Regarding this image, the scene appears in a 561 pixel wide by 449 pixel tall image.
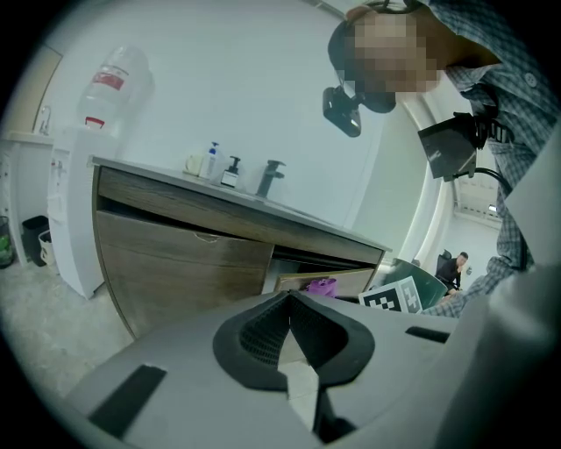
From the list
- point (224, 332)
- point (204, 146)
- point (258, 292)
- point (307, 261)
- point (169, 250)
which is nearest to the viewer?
point (224, 332)

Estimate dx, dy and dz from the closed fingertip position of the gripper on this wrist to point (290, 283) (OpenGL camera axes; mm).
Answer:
(7, -63, -137)

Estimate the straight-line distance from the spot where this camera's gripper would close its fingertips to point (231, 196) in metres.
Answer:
0.16

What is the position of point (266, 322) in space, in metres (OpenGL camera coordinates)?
(-0.011, -0.063, -0.074)

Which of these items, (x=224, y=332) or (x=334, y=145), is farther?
(x=334, y=145)

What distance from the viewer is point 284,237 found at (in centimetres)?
25.8

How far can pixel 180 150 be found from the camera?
0.50m

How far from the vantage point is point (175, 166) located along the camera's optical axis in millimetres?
513

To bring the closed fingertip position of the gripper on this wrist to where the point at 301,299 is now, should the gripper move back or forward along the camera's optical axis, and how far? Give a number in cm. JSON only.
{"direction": "back", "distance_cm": 2.0}

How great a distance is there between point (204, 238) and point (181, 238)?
0.142ft

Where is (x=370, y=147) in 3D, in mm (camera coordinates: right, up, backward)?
(659, 581, -813)

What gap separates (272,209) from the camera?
227mm

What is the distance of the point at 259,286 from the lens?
27.6 centimetres

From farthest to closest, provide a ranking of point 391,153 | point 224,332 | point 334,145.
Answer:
point 391,153, point 334,145, point 224,332

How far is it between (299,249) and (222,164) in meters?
0.56

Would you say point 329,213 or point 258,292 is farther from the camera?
point 329,213

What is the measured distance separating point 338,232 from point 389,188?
4.278 feet

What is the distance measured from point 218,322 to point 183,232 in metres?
0.20

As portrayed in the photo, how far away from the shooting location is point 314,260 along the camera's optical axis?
320mm

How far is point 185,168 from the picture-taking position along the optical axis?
48.0 cm

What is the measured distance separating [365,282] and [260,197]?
0.54m

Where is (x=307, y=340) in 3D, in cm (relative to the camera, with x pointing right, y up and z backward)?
(1.8, -8.5, -7.8)

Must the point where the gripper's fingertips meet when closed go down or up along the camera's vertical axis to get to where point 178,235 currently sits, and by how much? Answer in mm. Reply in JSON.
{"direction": "up", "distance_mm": 34}

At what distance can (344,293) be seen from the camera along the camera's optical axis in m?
0.35

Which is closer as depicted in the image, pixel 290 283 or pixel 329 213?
pixel 290 283

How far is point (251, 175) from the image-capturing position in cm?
64.2

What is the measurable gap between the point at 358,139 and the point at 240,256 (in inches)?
40.69
